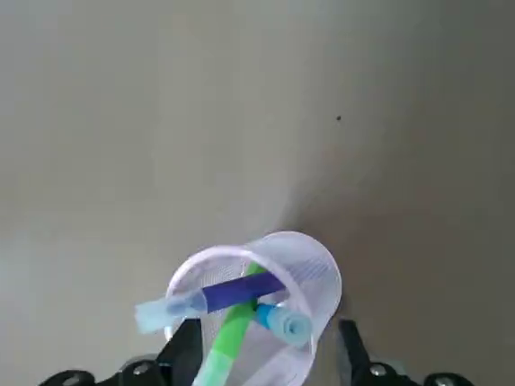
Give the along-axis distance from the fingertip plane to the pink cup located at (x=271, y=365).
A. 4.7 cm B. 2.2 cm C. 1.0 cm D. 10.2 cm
A
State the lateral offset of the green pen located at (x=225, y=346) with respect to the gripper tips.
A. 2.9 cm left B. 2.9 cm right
A
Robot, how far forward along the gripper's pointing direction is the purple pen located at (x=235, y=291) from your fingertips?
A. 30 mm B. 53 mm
B
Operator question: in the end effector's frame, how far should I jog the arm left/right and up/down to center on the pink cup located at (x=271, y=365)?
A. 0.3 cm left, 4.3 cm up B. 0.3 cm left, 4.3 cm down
B
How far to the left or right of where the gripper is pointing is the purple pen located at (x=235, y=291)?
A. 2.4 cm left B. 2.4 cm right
A
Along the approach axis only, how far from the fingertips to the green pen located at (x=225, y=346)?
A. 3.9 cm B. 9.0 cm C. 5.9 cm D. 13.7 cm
A
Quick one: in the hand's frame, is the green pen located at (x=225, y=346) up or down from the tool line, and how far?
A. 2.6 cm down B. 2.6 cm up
A
